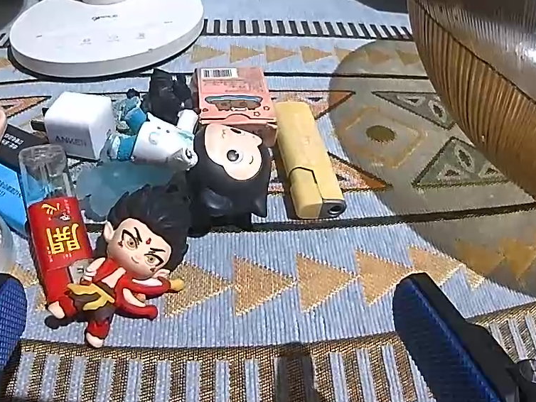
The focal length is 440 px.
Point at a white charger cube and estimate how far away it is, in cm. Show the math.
Location: (80, 120)
Edge pixels: (75, 156), (82, 93)
Span in the image = √((82 - 75)² + (156 - 93)²) = 63 px
Physical span ≈ 3.3 cm
Distance = focal length × physical span / span in the image = 440 × 3.3 / 63 = 23.0 cm
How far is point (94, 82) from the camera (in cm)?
28.6
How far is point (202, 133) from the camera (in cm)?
18.3
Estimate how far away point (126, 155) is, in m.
0.18
